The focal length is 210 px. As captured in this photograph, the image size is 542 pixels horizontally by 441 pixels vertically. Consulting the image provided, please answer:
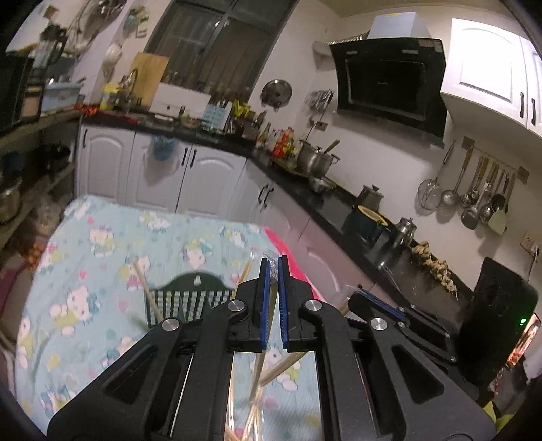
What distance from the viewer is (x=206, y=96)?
1575 mm

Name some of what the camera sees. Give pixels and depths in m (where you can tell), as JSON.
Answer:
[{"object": "black counter", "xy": [338, 200]}, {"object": "dark green mesh utensil holder", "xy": [190, 299]}, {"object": "light blue cartoon-cat cloth", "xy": [101, 244], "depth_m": 0.412}, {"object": "wrapped wooden chopstick", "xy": [258, 373]}]

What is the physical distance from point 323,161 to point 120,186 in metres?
1.382

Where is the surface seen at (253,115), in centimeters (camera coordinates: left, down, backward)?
(15.9, -91.8, -174.9)

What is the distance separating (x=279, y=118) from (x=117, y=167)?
5.019 feet

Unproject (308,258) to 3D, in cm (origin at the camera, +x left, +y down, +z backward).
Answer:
(-15.1, 17.0, -82.7)

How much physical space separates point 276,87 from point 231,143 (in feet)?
2.565

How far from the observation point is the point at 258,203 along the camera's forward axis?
1.253 m

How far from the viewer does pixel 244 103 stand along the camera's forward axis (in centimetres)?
170.5

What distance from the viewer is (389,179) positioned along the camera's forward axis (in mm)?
1107

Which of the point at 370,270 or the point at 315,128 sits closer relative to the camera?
the point at 370,270

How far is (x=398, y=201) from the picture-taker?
1035mm

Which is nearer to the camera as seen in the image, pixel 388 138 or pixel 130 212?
pixel 130 212

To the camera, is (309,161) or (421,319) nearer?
(421,319)

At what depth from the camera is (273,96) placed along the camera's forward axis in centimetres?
177.0

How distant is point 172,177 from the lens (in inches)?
51.84

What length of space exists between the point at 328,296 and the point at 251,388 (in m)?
0.484

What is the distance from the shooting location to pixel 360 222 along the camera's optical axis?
2.547 feet
